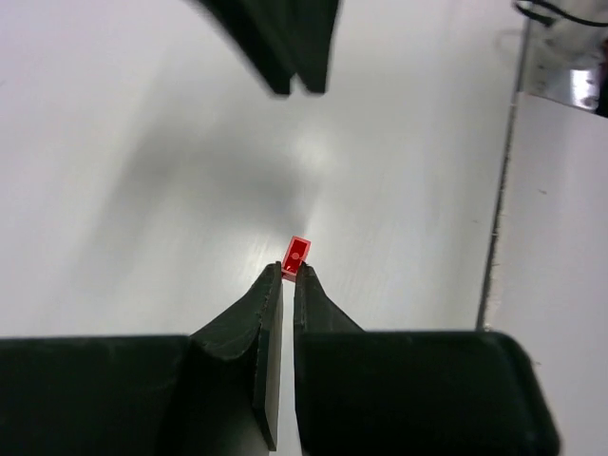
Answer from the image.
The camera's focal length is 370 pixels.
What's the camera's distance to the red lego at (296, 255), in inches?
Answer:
5.8 in.
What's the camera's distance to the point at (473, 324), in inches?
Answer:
14.0 in.
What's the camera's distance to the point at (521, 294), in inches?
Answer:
14.3 in.
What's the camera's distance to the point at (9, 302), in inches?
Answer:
12.8 in.
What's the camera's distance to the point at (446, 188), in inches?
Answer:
15.5 in.
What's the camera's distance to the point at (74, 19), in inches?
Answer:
16.3 in.
